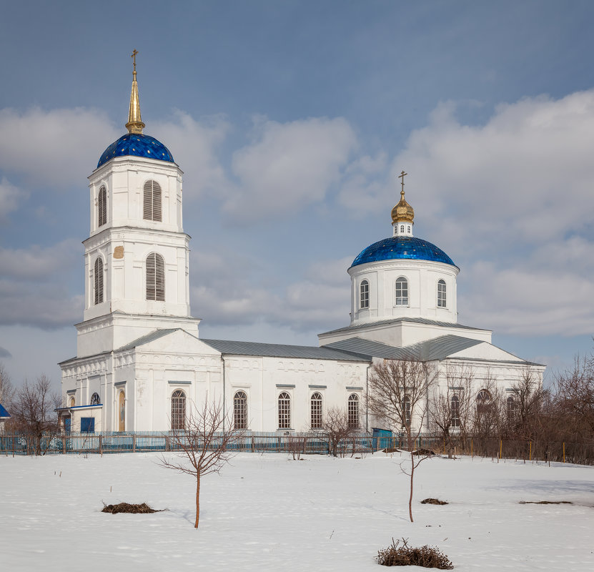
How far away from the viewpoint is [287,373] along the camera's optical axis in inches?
1812

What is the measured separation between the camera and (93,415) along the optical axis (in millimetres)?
42344

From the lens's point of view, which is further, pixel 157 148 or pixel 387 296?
pixel 387 296

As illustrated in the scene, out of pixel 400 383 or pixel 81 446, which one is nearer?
pixel 81 446

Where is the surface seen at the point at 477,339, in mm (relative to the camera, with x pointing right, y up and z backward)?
(12477, -3689, -54781)

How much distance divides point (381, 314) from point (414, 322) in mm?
3061

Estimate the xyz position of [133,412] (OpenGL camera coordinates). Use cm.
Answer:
(-821, -633, -3969)

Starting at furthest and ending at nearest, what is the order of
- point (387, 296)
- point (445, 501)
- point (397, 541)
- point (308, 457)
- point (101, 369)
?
point (387, 296) → point (101, 369) → point (308, 457) → point (445, 501) → point (397, 541)

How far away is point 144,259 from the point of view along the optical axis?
43750 mm

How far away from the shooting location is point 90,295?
45.8m

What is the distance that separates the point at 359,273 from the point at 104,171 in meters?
19.5

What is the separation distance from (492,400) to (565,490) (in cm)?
2563

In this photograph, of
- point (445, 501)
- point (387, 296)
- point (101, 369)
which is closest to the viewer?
point (445, 501)

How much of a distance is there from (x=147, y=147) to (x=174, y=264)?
22.8ft

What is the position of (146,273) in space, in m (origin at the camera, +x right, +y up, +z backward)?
(-8.36, 0.69, -43.81)

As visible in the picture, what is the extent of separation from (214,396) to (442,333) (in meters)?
18.3

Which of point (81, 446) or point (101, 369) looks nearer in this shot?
point (81, 446)

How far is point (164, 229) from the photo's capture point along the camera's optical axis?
44.4m

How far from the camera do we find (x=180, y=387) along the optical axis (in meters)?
41.5

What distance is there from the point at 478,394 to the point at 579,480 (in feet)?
77.0

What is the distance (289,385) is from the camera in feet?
151

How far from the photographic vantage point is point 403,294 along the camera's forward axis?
53.9 meters

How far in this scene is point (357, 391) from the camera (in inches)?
1911
